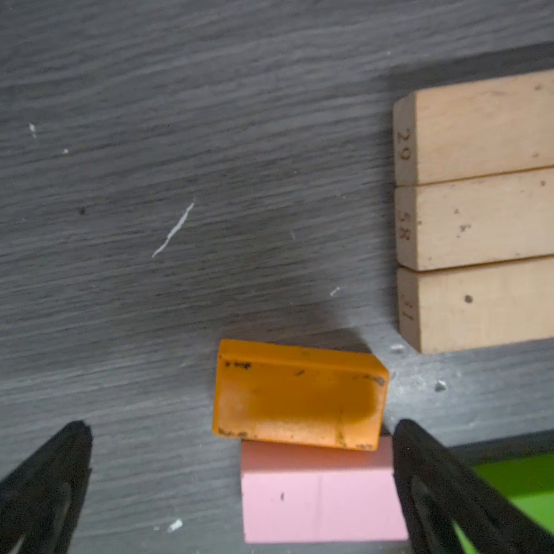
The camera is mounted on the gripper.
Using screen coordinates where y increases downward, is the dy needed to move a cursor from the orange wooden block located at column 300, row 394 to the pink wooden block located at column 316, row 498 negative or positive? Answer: positive
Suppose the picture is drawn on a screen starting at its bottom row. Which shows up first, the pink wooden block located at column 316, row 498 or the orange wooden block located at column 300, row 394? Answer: the pink wooden block
